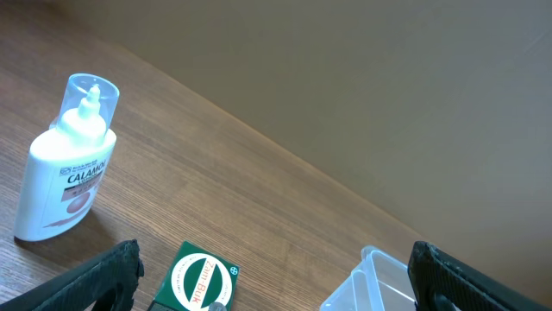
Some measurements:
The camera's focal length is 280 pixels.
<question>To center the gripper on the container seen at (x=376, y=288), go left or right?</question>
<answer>right</answer>
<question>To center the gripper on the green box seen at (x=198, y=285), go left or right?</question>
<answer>left</answer>
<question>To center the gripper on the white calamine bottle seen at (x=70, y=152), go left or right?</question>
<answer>left</answer>
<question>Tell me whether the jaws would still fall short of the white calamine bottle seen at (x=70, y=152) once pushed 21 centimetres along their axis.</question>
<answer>no</answer>
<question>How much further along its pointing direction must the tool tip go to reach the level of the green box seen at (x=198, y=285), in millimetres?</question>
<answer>~91 millimetres</answer>
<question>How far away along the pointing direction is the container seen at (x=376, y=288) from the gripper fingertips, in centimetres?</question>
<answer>~9.6 centimetres</answer>
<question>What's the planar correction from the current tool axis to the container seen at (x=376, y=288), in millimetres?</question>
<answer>right 87 millimetres and down 138 millimetres</answer>
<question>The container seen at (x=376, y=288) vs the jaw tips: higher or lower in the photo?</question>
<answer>lower</answer>
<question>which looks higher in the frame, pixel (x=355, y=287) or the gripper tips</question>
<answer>the gripper tips</answer>
